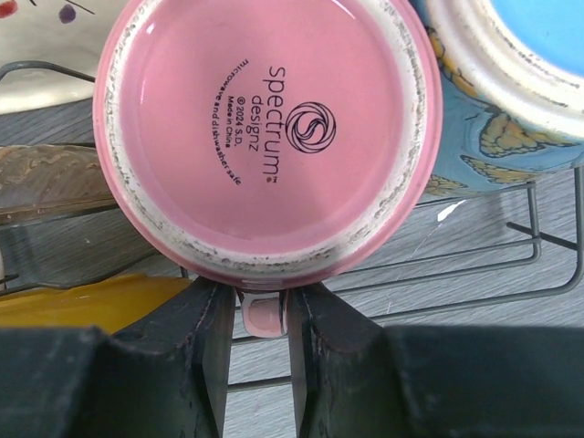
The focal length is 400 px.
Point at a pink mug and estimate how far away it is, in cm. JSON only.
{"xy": [269, 113], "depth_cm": 10.3}
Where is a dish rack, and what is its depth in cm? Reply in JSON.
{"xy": [535, 236], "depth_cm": 22.9}
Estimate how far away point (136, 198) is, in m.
0.10
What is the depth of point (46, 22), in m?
0.15
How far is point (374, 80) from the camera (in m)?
0.10
